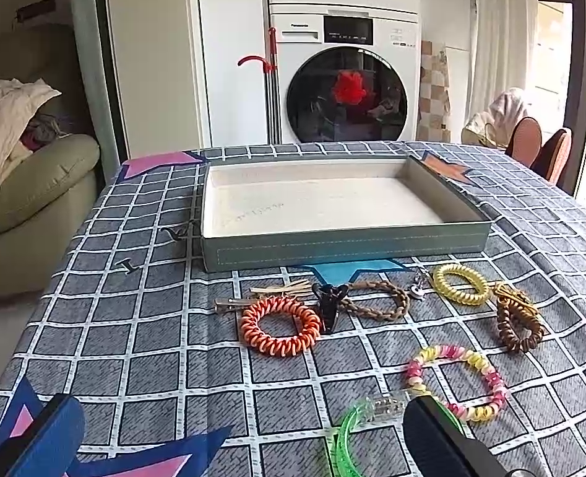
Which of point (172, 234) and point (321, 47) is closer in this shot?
point (172, 234)

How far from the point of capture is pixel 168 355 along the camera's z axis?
0.249m

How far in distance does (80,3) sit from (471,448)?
1.387 m

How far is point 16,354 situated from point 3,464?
0.239 metres

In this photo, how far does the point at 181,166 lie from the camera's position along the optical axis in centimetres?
60.1

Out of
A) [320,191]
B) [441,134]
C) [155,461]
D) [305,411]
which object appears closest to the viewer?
[155,461]

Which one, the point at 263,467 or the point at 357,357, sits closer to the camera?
the point at 263,467

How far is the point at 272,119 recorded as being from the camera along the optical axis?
4.305 ft

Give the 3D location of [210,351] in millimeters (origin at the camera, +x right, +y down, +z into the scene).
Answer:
(-57, 78, 252)

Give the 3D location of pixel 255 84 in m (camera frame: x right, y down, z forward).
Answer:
(-0.131, -0.616, 1.433)

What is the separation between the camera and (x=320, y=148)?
665 mm

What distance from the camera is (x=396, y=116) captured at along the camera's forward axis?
4.939 feet

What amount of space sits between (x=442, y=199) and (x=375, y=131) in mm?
1151

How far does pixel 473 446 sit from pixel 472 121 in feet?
4.455

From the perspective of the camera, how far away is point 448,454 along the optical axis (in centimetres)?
7.8

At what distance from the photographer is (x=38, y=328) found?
261mm

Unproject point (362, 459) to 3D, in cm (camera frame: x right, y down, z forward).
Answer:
(4.2, 11.8, 18.2)

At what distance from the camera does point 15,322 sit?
1.012m

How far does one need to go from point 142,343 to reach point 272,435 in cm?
12.5

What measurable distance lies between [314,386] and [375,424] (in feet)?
0.153

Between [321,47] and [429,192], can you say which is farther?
[321,47]

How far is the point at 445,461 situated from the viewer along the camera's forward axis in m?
0.078

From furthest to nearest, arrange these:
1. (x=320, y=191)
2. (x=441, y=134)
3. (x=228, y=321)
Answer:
(x=441, y=134), (x=320, y=191), (x=228, y=321)
